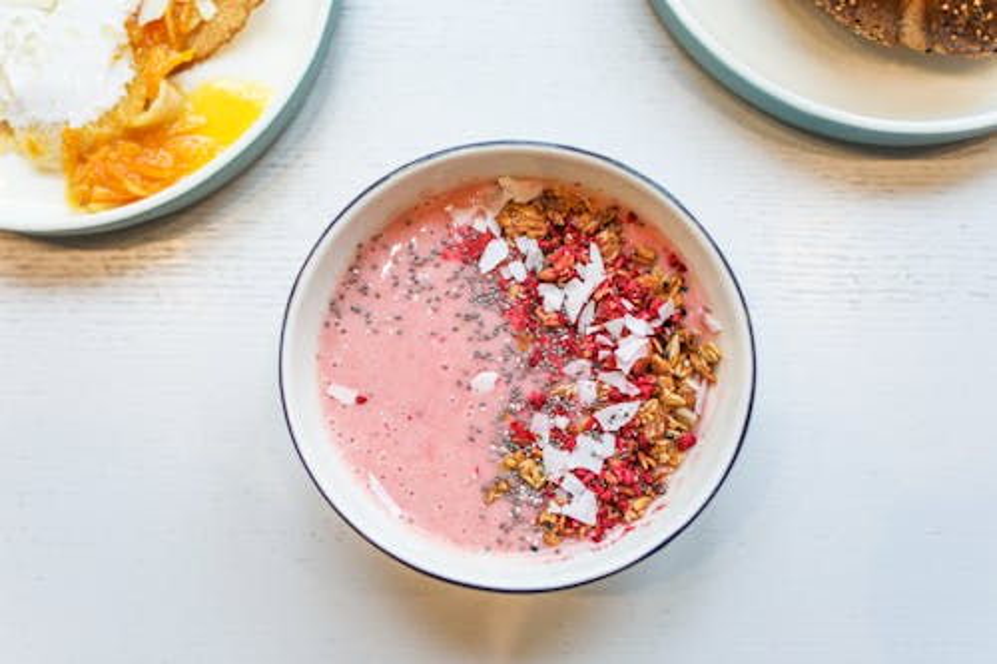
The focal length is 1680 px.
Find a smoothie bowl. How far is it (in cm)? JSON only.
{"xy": [515, 365], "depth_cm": 55.6}
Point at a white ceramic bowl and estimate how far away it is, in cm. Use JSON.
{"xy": [447, 178], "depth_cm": 55.2}
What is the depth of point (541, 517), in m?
0.546
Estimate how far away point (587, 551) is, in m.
0.545
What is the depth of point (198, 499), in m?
0.577
